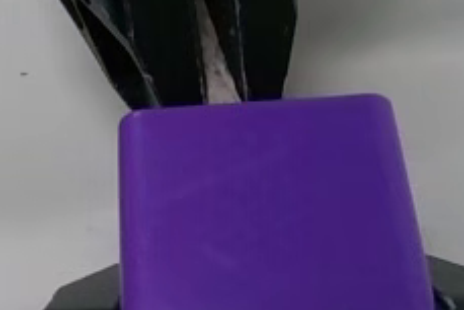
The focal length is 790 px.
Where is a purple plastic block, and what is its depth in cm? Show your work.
Position in the image: (274, 272)
Edges: (122, 278), (423, 256)
Size in the image = sqrt((423 - 122)**2 + (278 - 256)**2) = 302 px
Actual size ~ 2.8 cm
Depth = focal length * actual size / size in the image = 790 * 2.8 / 302 = 7.3 cm
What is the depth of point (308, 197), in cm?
7.7
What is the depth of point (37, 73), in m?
0.130
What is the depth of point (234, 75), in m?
0.098
